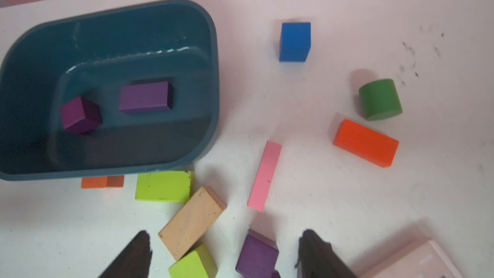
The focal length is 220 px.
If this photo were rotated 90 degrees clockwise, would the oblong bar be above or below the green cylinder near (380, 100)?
Above.
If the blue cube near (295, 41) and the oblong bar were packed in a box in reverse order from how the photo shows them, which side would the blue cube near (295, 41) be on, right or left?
Left.
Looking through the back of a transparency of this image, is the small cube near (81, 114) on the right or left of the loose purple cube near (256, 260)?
Right.
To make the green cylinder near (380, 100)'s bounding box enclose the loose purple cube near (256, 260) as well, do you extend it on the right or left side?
Left.
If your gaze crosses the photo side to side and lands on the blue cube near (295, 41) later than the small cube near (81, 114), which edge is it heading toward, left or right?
Right.
